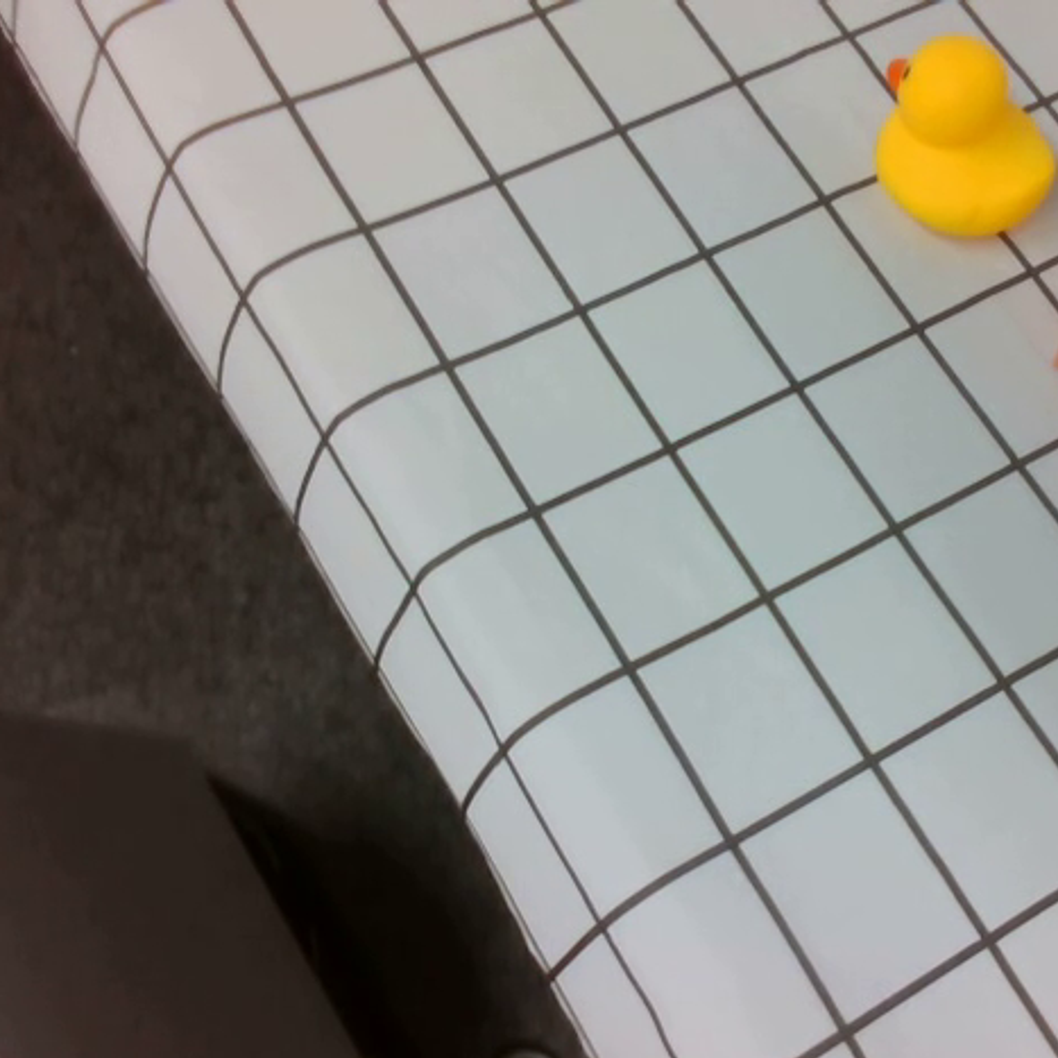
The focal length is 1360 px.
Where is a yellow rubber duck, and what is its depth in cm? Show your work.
Position in the image: (963, 159)
Edge pixels: (907, 62), (1001, 230)
Size in pixels = √((1001 − 907)² + (230 − 62)²) = 193 px
Physical size ≈ 5.4 cm
Depth = focal length × physical size ÷ size in pixels = 1360 × 5.4 ÷ 193 = 38.1 cm
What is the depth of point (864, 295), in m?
0.389
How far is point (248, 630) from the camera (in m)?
0.969
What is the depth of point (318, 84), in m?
0.400
